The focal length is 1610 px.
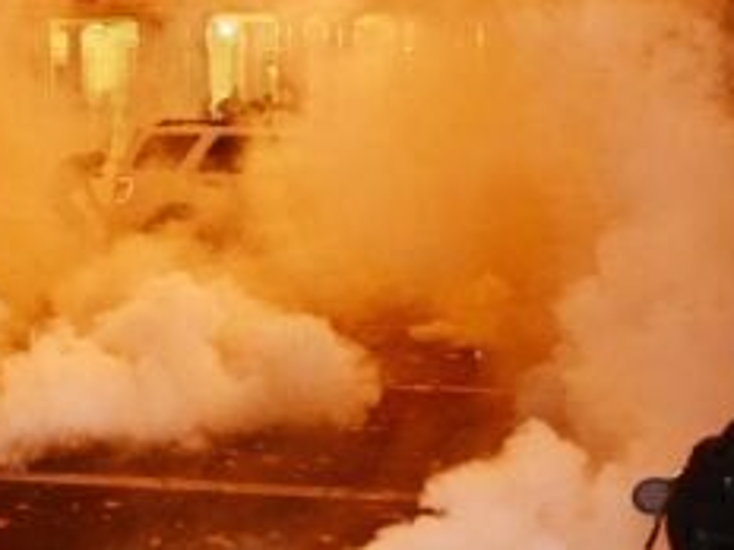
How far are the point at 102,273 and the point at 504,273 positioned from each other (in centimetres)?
339

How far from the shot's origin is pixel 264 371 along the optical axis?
9.83 m

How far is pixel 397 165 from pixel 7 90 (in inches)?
526

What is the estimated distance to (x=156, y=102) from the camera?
26295mm

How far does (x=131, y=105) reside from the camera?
2650cm

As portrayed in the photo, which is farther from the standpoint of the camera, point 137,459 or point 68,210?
point 68,210

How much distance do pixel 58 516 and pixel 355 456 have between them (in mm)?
2038

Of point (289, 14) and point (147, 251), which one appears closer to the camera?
point (147, 251)

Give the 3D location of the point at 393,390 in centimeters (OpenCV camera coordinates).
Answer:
(18, 79, 1113)

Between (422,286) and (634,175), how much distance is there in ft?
15.3

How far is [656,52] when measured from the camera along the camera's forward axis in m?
11.9

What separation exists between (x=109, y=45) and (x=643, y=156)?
17.7 m

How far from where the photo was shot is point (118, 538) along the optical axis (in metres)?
7.39

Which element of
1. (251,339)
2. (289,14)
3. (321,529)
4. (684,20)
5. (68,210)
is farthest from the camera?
(289,14)

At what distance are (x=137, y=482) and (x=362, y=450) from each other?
1482 millimetres

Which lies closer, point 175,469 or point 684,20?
point 175,469

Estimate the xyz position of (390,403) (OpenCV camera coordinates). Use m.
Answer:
(0.15, 0.85, 10.69)

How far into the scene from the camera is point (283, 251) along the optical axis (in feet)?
50.5

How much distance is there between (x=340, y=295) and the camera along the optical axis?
1494 centimetres

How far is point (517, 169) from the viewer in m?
13.7

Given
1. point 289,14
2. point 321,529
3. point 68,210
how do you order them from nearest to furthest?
point 321,529, point 68,210, point 289,14

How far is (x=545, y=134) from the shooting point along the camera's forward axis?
1311cm

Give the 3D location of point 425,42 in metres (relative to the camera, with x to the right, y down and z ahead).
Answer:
(0.55, -2.23, 15.76)
